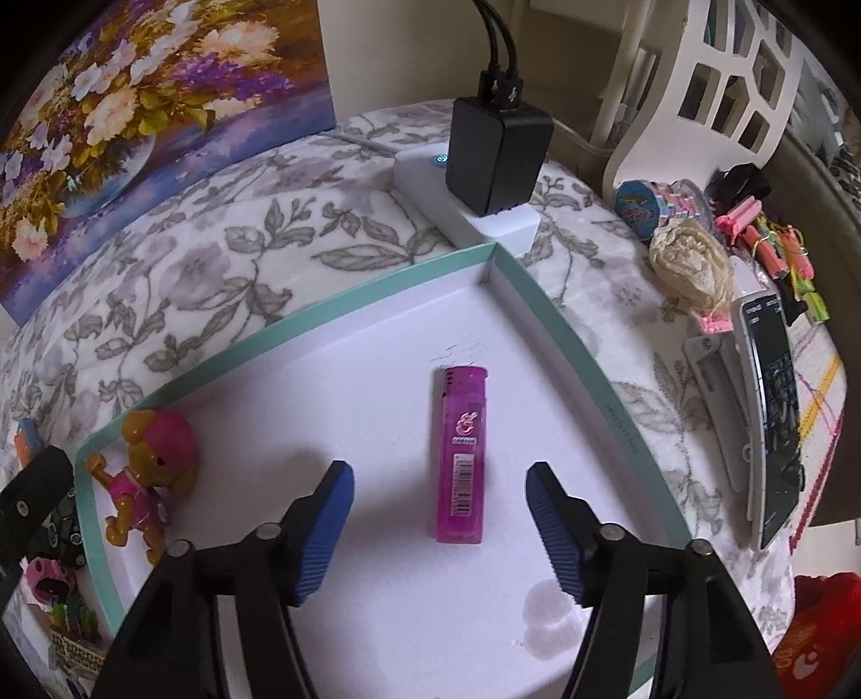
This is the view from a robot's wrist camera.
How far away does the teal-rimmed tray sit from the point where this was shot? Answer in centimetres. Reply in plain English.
Looking through the camera, the teal-rimmed tray is about 15.2 cm away.
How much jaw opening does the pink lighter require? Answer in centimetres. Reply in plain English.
The width of the pink lighter is 1.9 cm.
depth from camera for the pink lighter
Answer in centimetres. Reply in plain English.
Relative to the camera, the pink lighter sits at a depth of 13.8 cm.
